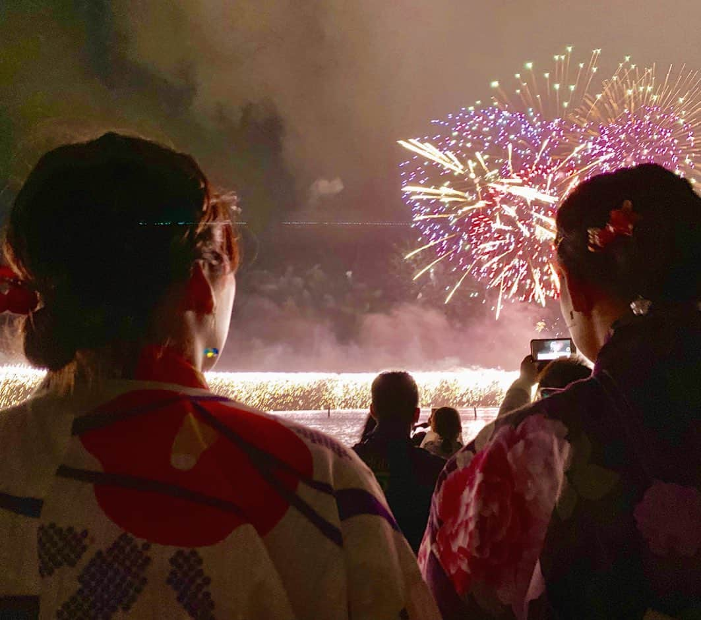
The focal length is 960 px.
Estimate the camera's range to the smartphone at (552, 348).
=> It's roughly 3.18 metres from the lens.
Estimate the camera's range to pixel (680, 528).
=> It's roughly 1.62 metres from the lens.
Estimate the camera's range to pixel (128, 244).
=> It's roughly 1.51 metres from the lens.
